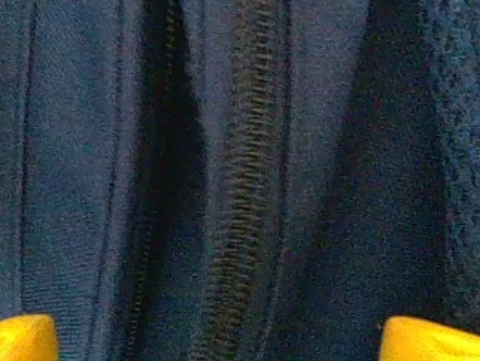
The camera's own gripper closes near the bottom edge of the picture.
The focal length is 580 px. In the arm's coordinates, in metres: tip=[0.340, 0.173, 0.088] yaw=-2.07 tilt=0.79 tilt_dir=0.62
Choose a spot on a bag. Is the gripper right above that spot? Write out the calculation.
Bag: at (207, 70)
Spot straight below the gripper: (236, 337)
Offset right in the image: about -0.003 m
Offset up in the image: about 0.043 m
Image right, in the arm's axes = (cos(yaw), sin(yaw)) = (cos(-2.07), sin(-2.07)) = (-0.479, -0.878)
Image up, in the arm's axes = (-sin(yaw), cos(yaw)) = (0.878, -0.479)
Move = offset right * image right + offset up * image up = -0.003 * (-0.479, -0.878) + 0.043 * (0.878, -0.479) = (0.039, -0.018) m
New position = tip + move = (0.340, 0.173) + (0.039, -0.018) = (0.379, 0.155) m
Distance to move = sqrt(0.039^2 + (-0.018)^2) = 0.043 m
Lined up (within 0.02 m)? 0.043 >= 0.02, so no
